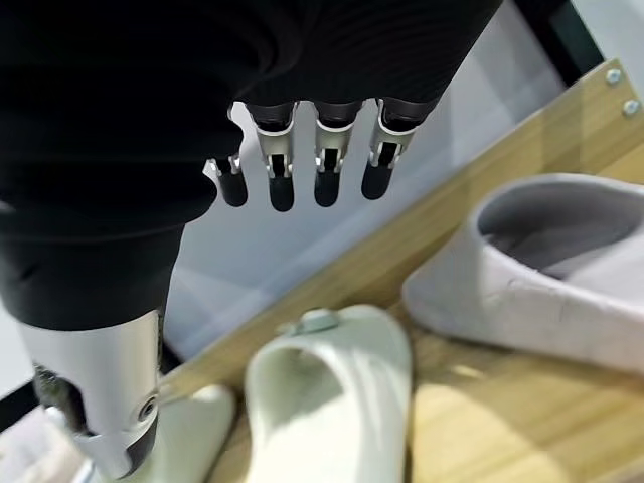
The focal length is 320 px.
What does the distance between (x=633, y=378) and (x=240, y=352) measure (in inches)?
12.40

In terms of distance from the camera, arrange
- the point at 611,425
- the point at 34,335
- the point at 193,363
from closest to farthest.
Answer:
the point at 34,335
the point at 611,425
the point at 193,363

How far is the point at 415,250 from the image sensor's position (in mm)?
306

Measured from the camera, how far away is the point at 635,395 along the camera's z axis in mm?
142

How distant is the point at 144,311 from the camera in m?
0.07

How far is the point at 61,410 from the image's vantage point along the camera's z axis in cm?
8.0

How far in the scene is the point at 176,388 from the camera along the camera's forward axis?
38.4cm

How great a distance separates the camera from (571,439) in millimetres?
148

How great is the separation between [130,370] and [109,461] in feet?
0.10

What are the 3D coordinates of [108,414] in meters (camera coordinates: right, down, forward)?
(-0.052, 0.041, 0.083)

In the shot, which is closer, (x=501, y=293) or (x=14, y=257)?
(x=14, y=257)

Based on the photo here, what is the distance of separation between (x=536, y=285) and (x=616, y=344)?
3.9 centimetres

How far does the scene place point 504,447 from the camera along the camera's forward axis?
0.540 feet

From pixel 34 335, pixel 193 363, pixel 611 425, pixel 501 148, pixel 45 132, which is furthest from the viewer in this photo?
pixel 193 363

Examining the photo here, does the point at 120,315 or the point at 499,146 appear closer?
the point at 120,315

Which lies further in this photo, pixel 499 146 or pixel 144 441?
pixel 499 146

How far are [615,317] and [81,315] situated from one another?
0.19 meters

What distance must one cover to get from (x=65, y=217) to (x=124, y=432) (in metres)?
0.07

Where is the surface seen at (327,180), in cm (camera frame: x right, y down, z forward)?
(1.1, -4.0, 16.6)

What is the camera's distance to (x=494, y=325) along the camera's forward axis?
7.56 inches

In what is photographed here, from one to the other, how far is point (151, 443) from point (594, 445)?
184mm

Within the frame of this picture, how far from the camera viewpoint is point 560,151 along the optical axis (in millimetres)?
260

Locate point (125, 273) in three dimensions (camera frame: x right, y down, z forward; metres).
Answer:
(-0.037, 0.003, 0.065)
